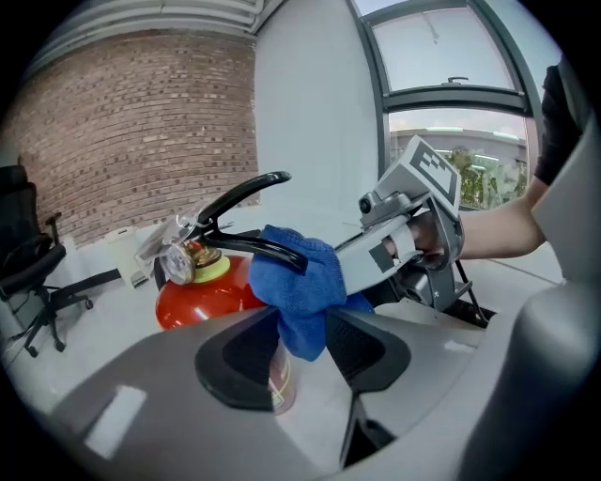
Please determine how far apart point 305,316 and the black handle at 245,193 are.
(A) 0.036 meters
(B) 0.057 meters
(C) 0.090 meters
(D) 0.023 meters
(C) 0.090 meters

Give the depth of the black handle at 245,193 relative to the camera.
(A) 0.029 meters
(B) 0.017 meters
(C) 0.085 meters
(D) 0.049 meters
(C) 0.085 meters

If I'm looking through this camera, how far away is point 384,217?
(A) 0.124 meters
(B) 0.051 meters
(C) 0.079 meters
(A) 0.124 meters

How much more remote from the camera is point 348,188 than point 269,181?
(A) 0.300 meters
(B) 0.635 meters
(B) 0.635 meters

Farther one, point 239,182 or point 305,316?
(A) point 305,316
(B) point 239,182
(B) point 239,182

